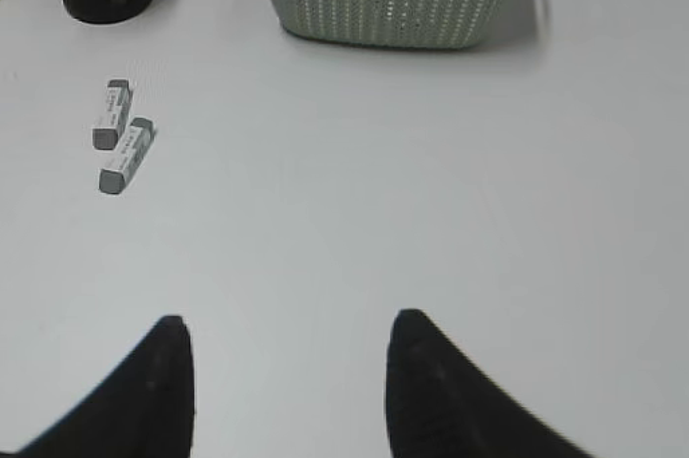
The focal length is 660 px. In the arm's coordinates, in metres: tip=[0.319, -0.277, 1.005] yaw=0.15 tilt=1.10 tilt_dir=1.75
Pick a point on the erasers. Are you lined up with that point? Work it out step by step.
Erasers: at (111, 114)
Where the gripper would land if it went straight down: below the picture
Error right in the picture ≈ -0.129 m
Error up in the picture ≈ 0.290 m
Picture right, in the arm's axes = (cos(yaw), sin(yaw)) = (cos(0.15), sin(0.15)) = (0.989, 0.149)
Picture up, in the arm's axes = (-sin(yaw), cos(yaw)) = (-0.149, 0.989)
Move = error right × picture right + error up × picture up = -0.129 × (0.989, 0.149) + 0.290 × (-0.149, 0.989) = (-0.171, 0.268) m
New position = tip + move = (0.319, -0.277) + (-0.171, 0.268) = (0.148, -0.009) m
Distance to move = √((-0.171)² + 0.268²) = 0.318 m
Lined up (within 0.02 m)? 0.318 ≥ 0.02, so no
